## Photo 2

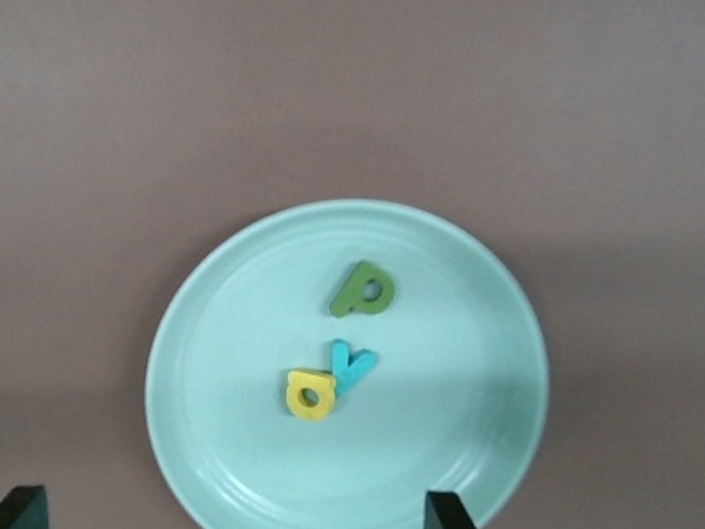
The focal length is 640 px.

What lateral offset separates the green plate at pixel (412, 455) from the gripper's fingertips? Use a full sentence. For the fingers to line up with the green plate at pixel (412, 455), the hand should shift 8.2 centimeters to the right.
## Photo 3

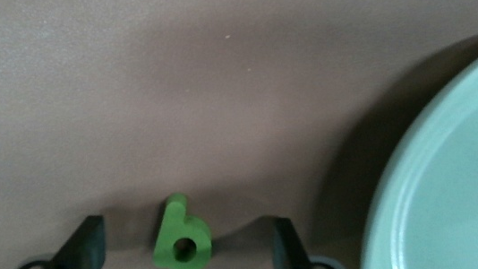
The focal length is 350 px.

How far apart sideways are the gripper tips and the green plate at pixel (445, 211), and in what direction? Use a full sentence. The left/right gap between the gripper fingers and the green plate at pixel (445, 211) measures 11.0 centimeters to the right.
